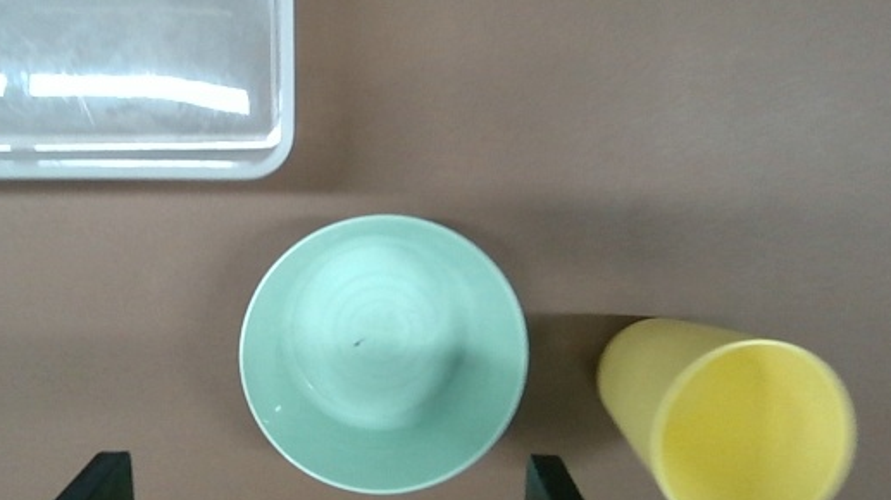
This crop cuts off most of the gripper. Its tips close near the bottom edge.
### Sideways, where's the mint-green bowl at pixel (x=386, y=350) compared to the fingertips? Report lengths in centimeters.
Maybe 1.8 cm to the right.

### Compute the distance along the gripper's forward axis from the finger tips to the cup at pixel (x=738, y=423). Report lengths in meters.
Around 0.137 m to go.

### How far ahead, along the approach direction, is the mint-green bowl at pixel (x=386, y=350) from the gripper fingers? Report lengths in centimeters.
15.8 cm.

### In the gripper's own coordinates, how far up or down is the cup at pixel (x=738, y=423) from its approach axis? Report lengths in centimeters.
Move 3.3 cm down.

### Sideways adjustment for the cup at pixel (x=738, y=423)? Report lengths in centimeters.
About 17.8 cm to the right, I think.

